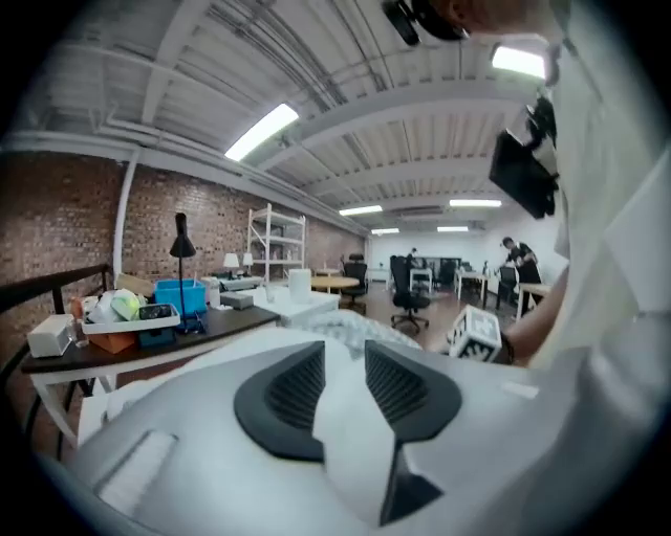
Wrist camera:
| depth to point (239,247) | 2.69 metres |
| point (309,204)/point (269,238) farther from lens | point (309,204) |
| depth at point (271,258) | 3.14 metres |
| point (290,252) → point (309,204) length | 1.77 metres |
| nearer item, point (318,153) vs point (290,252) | point (318,153) |
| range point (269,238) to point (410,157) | 2.99 metres |
